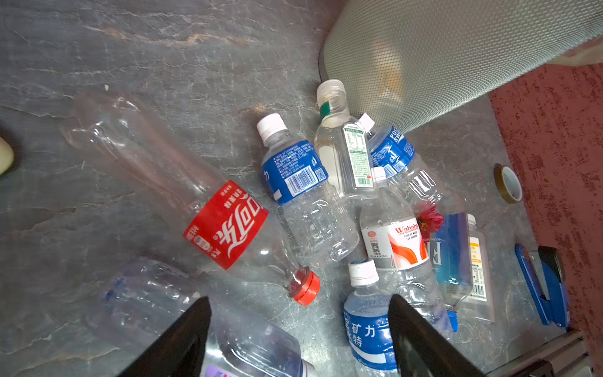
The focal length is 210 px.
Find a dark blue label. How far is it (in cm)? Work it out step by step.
Location: (294, 172)
Opposite edges: (268, 186), (318, 157)
Apparent size = √((318 − 268)² + (186 − 157)²) = 58 px
True size ≈ 5.9 cm
Depth = focal length × true size / apparent size = 210 × 5.9 / 58 = 21.4 cm
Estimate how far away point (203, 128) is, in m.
0.243
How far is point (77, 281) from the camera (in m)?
0.168
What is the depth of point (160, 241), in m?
0.198
